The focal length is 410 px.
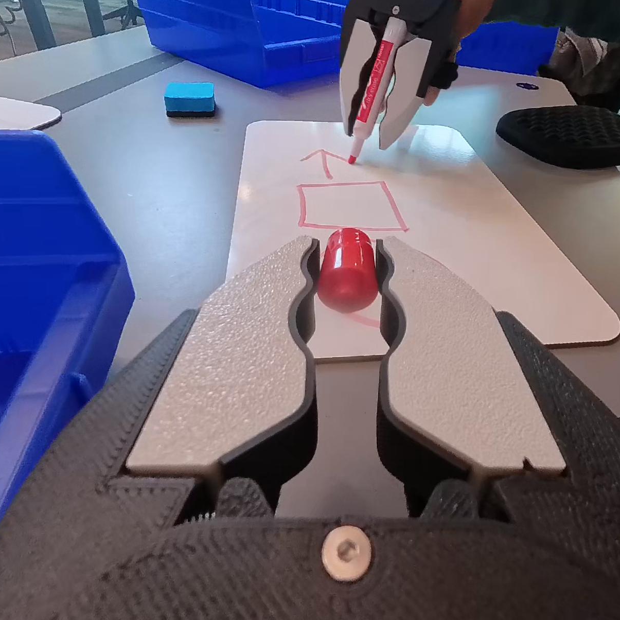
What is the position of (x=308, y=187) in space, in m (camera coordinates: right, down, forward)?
(0.001, -0.103, 0.332)

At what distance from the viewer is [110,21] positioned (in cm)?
381.6

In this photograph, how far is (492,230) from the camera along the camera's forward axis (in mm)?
295

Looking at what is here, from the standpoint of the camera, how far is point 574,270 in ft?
0.860

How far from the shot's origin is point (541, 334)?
0.727ft

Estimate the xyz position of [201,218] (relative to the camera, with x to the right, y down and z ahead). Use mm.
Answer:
(-75, -68, 299)

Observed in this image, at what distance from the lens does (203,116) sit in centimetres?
44.0

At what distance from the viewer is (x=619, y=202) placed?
1.093ft

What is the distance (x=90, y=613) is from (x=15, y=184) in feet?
0.531

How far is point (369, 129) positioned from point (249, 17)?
0.241m

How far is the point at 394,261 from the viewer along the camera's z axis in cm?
11.0

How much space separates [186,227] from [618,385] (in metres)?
0.275

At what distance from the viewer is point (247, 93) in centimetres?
50.2

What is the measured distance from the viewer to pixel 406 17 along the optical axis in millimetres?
292

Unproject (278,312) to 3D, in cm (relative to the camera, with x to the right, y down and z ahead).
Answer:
(-0.6, 0.0, 9.6)
